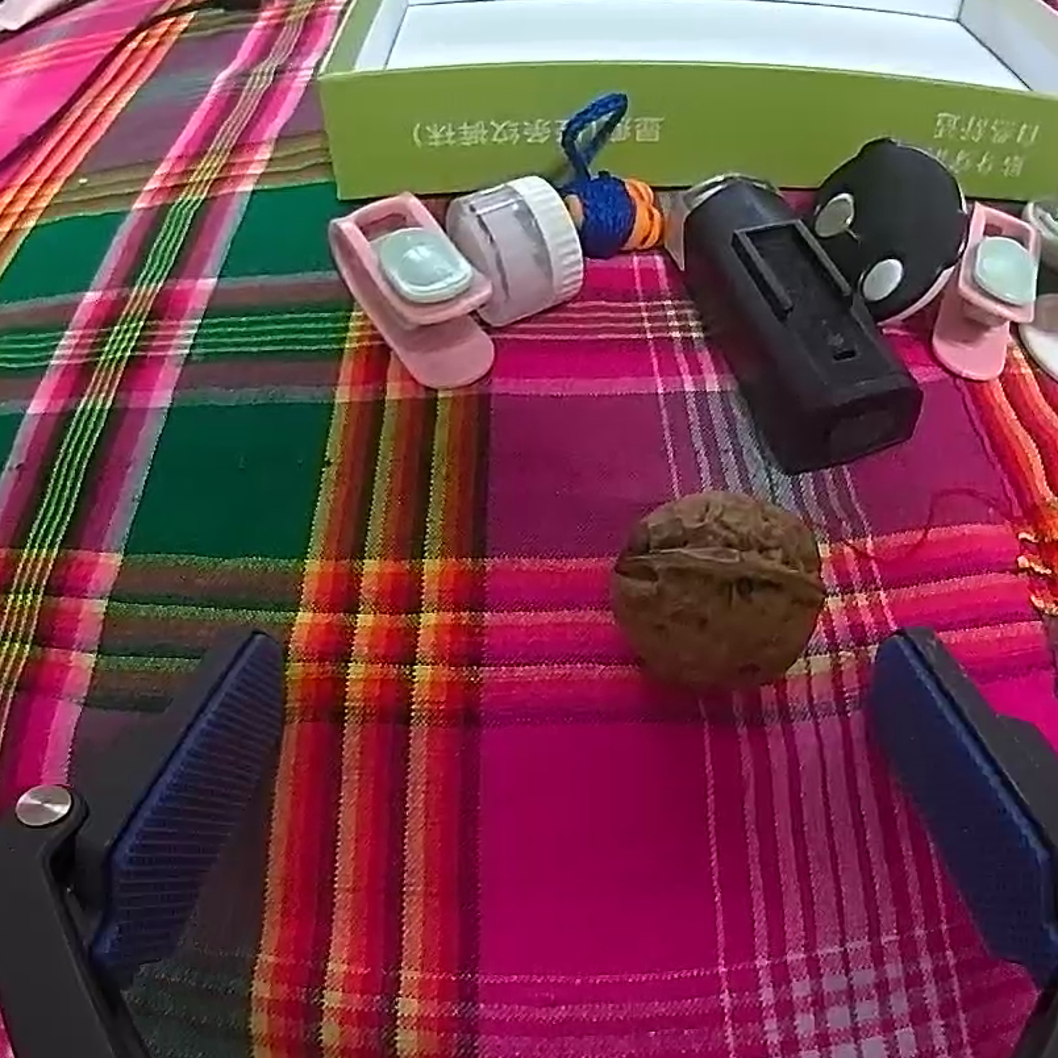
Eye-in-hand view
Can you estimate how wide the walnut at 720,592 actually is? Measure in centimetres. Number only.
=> 2.9
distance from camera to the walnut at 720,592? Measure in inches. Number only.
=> 4.1
